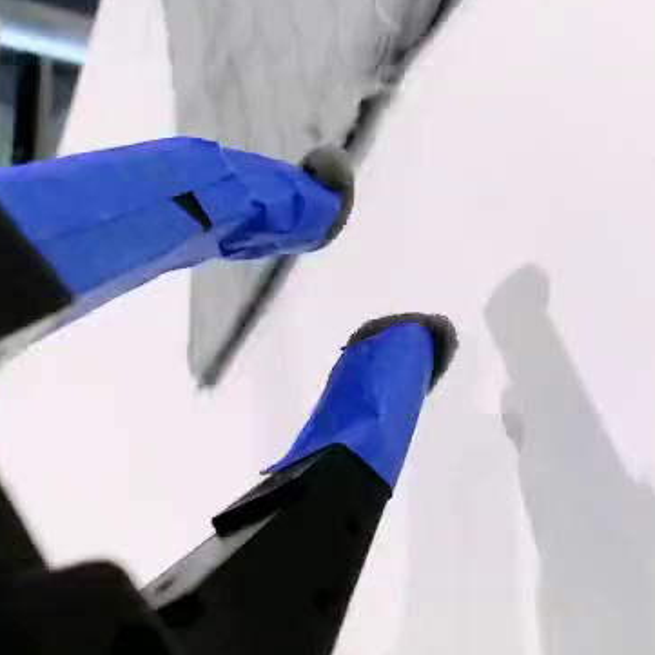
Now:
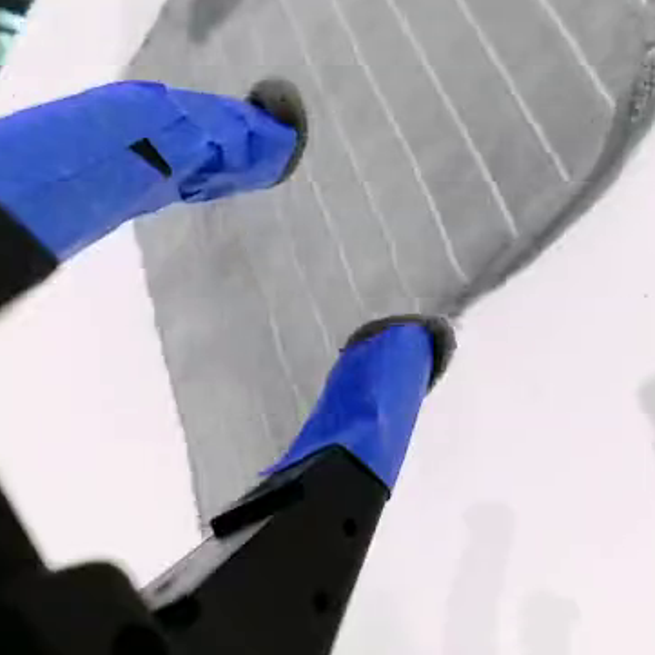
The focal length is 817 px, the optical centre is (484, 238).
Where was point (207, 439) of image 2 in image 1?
[195, 300]
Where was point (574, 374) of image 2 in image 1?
[509, 129]
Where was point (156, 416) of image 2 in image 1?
[166, 285]
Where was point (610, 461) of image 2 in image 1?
[542, 238]
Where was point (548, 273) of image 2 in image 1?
[492, 3]
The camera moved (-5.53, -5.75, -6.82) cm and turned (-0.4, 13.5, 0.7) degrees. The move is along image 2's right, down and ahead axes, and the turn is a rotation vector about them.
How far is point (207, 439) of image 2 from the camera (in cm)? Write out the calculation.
Match in image 1: (195, 300)
Lens distortion: small
Corrected for the turn = (195, 300) rotated by (0.4, -13.5, -0.7) degrees = (-45, 307)
Shift in x = -45 − 207 = -252 px
Pixels from centre = -45 − 484 = -529 px
Depth = (focal length × move right − pixels from centre × move ahead) / shift = (817 × (-5.53) − (-529) × (-6.82)) / (-252) = (-4518.01 − 3607.78) / (-252) = -8125.79 / (-252) = 32.2 cm
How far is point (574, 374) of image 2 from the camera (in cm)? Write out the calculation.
Match in image 1: (509, 129)
Lens distortion: small
Corrected for the turn = (509, 129) rotated by (0.4, -13.5, -0.7) degrees = (313, 122)
Shift in x = 313 − 574 = -261 px
Pixels from centre = 313 − 484 = -171 px
Depth = (focal length × move right − pixels from centre × move ahead) / shift = (817 × (-5.53) − (-171) × (-6.82)) / (-261) = (-4518.01 − 1166.22) / (-261) = -5684.23 / (-261) = 21.8 cm
